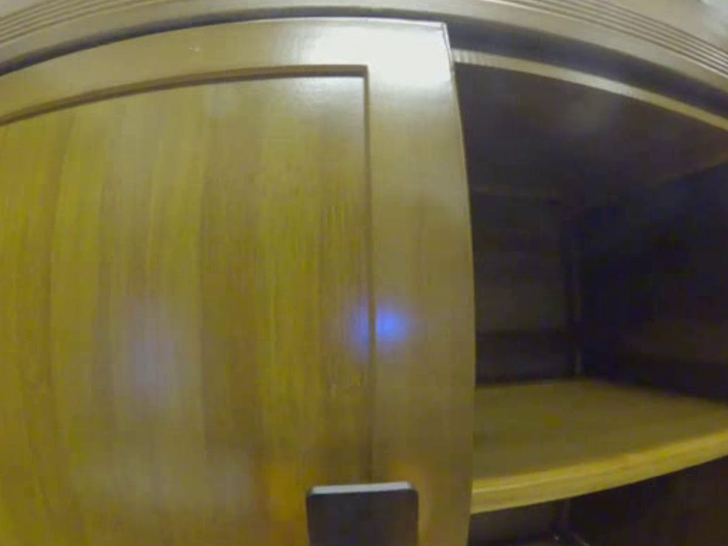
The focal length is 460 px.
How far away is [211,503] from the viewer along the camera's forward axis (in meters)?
0.15

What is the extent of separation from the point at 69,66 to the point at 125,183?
0.10 m

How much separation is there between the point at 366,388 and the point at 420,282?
48 millimetres

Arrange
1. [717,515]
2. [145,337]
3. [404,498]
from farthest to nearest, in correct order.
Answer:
[717,515] → [145,337] → [404,498]

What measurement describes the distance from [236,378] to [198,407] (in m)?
0.02

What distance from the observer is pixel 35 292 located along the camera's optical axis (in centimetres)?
15.8

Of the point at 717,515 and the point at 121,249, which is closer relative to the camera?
the point at 121,249

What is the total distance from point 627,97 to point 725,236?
0.19 meters

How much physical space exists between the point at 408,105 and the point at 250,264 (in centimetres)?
10.0

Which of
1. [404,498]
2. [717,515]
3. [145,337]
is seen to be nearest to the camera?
[404,498]

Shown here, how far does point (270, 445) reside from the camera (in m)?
0.15

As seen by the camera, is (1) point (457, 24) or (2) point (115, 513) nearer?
(2) point (115, 513)

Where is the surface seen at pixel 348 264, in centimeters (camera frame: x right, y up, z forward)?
(-0.6, 0.4, 16.8)

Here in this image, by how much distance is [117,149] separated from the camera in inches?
6.74

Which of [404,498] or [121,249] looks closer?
[404,498]

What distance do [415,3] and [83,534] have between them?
330 mm

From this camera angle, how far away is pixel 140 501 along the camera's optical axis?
146mm

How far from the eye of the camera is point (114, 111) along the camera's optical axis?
0.17 meters

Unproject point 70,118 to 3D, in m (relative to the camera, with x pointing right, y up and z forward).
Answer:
(-0.139, 0.091, 0.173)

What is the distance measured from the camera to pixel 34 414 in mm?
149

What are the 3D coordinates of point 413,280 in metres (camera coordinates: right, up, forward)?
(0.018, -0.003, 0.164)

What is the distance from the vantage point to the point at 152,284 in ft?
0.53

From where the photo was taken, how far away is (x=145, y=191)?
0.17m
